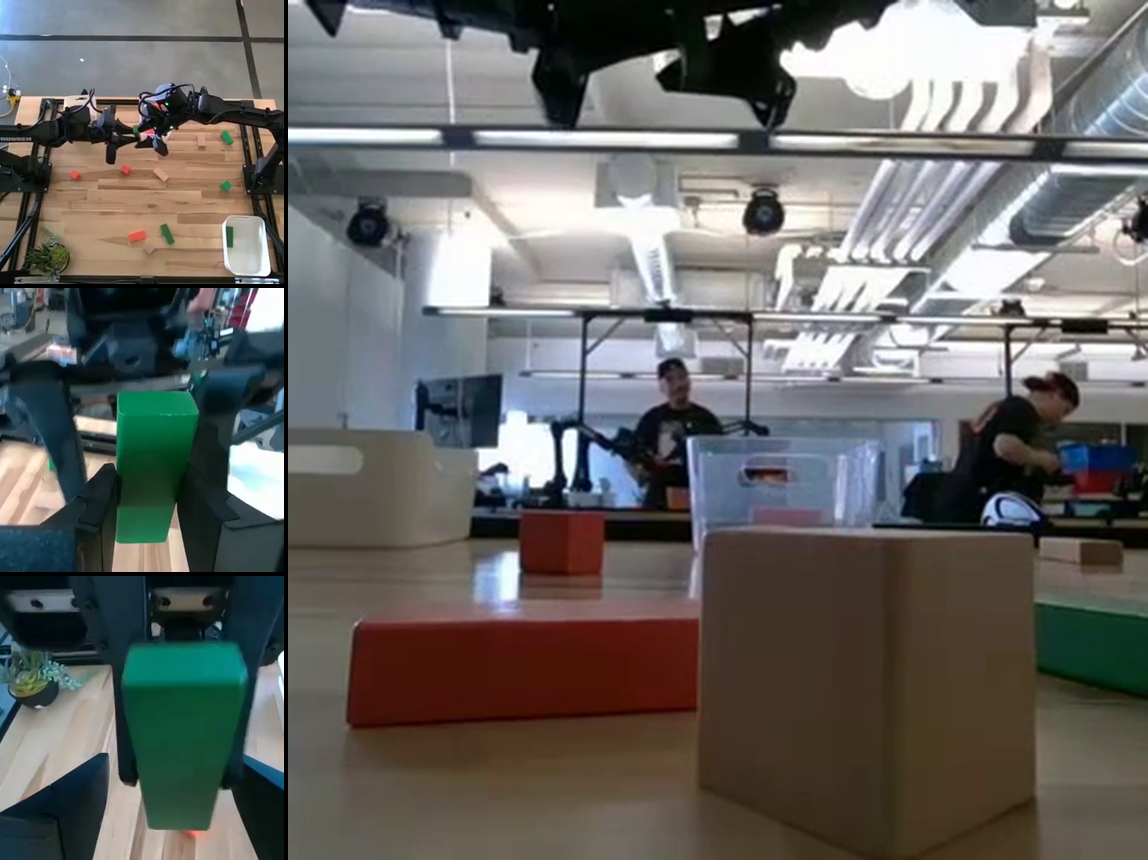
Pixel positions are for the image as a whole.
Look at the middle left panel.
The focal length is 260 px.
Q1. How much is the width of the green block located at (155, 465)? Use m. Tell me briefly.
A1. Maybe 0.025 meters.

